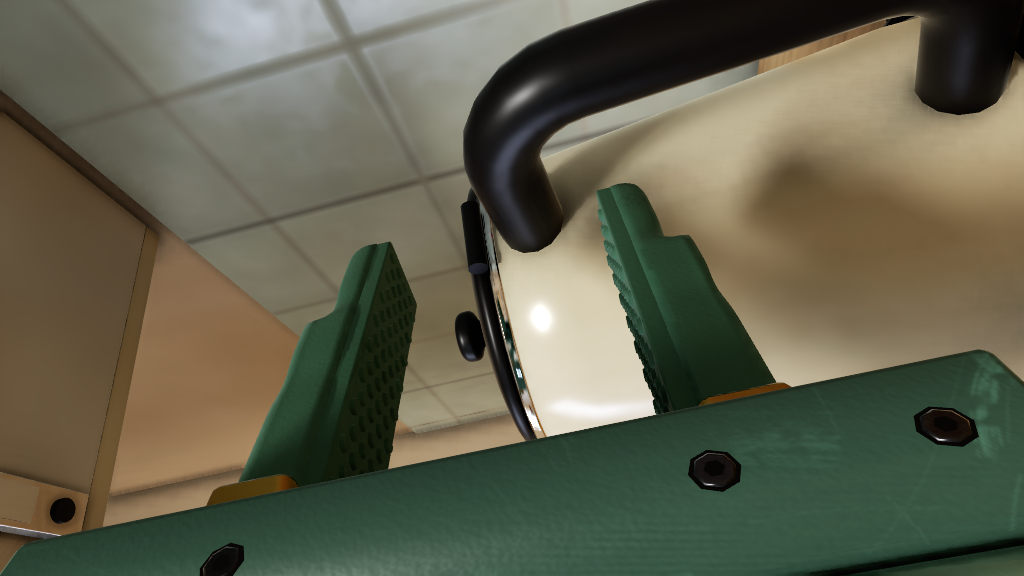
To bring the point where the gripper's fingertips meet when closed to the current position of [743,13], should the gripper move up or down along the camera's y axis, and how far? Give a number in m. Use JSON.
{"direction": "up", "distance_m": 0.058}

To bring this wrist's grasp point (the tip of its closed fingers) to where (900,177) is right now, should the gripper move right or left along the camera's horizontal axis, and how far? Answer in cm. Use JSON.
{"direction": "right", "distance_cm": 12.2}

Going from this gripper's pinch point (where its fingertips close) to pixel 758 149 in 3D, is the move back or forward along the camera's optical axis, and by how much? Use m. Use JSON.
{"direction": "forward", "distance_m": 0.053}

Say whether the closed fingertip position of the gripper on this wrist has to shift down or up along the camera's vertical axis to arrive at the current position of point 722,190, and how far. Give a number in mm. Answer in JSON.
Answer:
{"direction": "up", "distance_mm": 23}

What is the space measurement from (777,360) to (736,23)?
0.110 m

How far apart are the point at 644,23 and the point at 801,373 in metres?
0.127

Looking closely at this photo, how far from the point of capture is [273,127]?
0.489 meters

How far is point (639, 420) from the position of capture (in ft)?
0.215

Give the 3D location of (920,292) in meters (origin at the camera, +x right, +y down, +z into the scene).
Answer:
(0.126, 0.001, 0.190)

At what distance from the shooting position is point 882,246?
0.190m

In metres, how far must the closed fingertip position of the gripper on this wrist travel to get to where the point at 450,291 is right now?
0.585

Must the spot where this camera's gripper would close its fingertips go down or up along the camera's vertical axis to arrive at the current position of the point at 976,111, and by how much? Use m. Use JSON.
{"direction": "up", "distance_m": 0.044}

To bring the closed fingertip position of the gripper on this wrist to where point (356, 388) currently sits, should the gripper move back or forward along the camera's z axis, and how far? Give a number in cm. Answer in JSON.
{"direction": "back", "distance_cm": 4.4}

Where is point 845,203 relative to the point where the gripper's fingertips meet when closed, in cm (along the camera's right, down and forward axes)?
(10.6, -1.7, 4.0)

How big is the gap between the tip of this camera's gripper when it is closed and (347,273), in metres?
0.037

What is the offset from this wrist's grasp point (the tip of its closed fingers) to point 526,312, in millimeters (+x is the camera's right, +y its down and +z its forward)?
(8, 18, 63)

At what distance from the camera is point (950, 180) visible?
185 millimetres

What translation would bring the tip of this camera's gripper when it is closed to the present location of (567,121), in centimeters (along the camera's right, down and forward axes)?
(1.8, -3.6, 1.6)

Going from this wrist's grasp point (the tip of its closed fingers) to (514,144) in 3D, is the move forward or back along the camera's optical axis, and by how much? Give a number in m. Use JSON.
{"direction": "forward", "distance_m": 0.019}

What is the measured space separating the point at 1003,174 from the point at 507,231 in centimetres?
15.0
